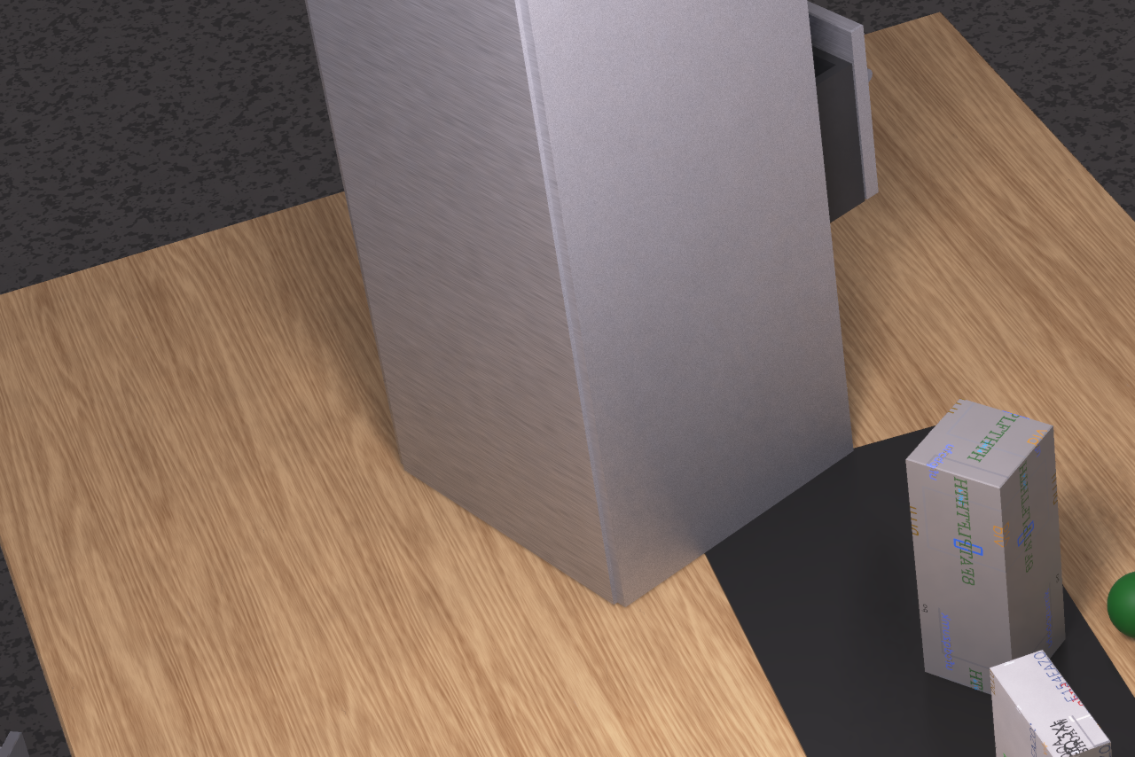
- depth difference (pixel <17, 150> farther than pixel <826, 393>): 2.0 m
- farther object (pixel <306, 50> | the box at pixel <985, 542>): Pixel <306, 50>
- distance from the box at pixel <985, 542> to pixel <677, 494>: 0.3 m
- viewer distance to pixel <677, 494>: 2.4 m
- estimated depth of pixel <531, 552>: 2.4 m
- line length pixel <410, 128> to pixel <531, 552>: 0.4 m
